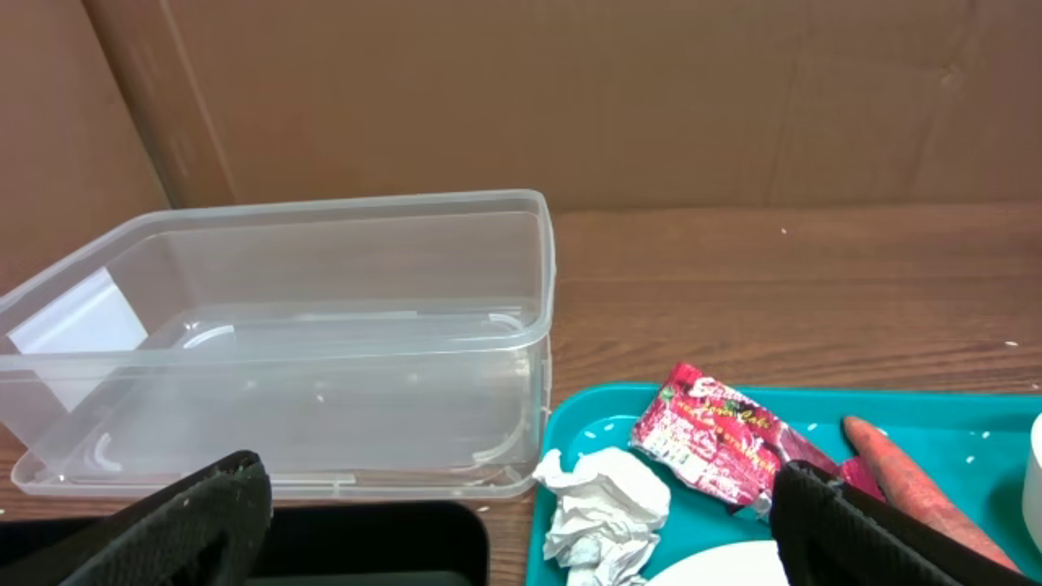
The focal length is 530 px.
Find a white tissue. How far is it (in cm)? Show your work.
Position in the image: (612, 495)
Edge pixels: (554, 516), (666, 516)
Span in pixels = 666 - 554 = 112 px
True span ≈ 5.1 cm
Depth = focal length × true span / span in pixels = 530 × 5.1 / 112 = 24.1 cm
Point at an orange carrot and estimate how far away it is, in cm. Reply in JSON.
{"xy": [914, 494], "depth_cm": 24.8}
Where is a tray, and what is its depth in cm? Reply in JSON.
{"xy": [961, 432], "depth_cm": 30.2}
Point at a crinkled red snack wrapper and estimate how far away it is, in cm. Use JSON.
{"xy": [707, 430], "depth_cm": 29.2}
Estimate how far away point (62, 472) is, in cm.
31.1
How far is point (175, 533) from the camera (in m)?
0.070
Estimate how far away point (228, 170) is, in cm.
66.9
